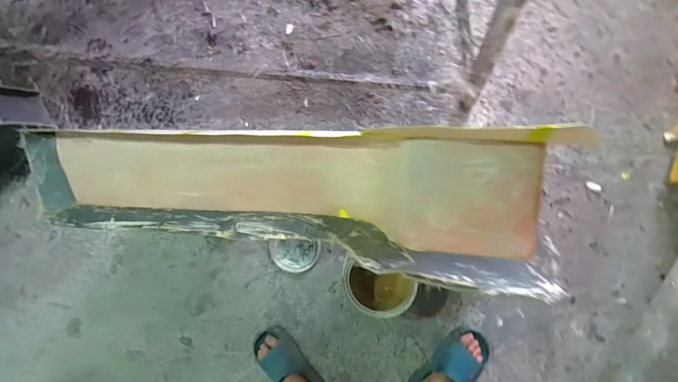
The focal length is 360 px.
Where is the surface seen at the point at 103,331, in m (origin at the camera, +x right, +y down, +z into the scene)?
(-0.787, 0.469, 1.195)

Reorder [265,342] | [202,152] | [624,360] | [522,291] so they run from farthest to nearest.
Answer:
[265,342] > [624,360] > [202,152] > [522,291]

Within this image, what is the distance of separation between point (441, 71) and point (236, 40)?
0.585 metres

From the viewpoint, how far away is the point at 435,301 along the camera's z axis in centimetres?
97.0

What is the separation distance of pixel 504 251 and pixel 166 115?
3.503 feet

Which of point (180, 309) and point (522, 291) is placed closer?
point (522, 291)

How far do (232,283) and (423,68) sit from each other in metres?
0.822

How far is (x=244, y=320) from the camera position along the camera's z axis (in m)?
1.075

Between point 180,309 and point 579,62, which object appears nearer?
point 579,62

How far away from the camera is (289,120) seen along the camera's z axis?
101.0 cm

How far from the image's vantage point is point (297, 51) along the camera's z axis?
1.000 meters

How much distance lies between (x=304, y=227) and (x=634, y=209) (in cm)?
79.1

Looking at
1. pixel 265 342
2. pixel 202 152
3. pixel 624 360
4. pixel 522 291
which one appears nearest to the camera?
pixel 522 291

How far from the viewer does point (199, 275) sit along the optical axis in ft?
3.610

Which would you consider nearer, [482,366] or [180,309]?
[482,366]

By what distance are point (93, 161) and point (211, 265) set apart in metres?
0.539

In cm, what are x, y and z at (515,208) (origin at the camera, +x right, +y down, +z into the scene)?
(18.7, 1.8, 37.8)

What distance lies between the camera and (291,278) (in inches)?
40.90

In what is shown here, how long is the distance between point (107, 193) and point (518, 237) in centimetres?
67.1

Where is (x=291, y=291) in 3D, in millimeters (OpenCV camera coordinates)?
(-138, 295, 1045)

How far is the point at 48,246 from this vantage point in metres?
1.230

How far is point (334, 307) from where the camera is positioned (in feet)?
3.343

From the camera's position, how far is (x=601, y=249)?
0.859m
